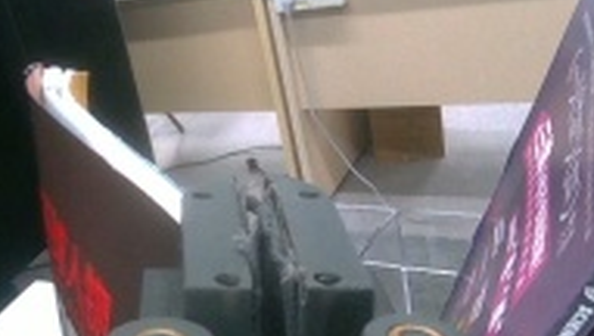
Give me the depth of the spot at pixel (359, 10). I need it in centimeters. The depth of the spot at pixel (359, 10) is 157.6 centimeters.
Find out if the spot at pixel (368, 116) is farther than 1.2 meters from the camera Yes
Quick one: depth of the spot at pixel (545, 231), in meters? Measured from the camera, the spot at pixel (545, 231) is 0.218 meters away.
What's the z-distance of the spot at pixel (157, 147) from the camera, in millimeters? Along the camera's viewing axis, the spot at pixel (157, 147) is 2563 millimeters out.
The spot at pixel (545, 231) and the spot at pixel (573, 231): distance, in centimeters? The spot at pixel (573, 231) lies at a distance from the spot at pixel (545, 231) of about 3.6 centimeters.
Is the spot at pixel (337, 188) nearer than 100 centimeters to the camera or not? No
